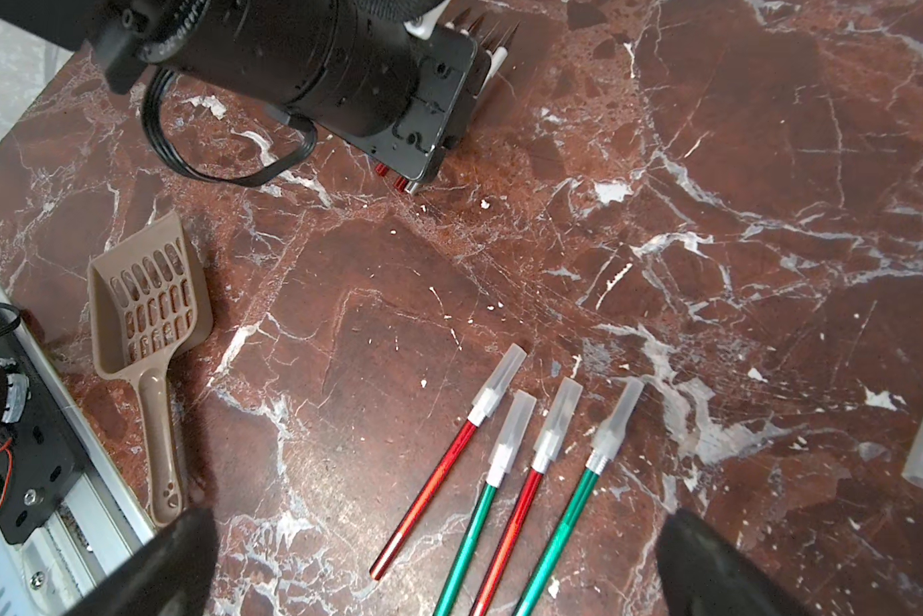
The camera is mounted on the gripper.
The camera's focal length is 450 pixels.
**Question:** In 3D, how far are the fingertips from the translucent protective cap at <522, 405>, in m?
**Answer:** 0.160

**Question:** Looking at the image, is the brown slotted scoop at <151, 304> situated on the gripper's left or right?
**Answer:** left

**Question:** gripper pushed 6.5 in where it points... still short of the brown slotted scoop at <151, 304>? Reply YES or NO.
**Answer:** YES.

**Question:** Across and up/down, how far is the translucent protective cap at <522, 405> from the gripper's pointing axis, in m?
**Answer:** right by 0.047 and down by 0.084

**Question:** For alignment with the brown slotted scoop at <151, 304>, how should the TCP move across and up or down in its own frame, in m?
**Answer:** left by 0.218 and down by 0.090

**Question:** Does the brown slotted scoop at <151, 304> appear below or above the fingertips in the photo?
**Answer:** Above.

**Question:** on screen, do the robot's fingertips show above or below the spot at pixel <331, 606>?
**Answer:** Above.

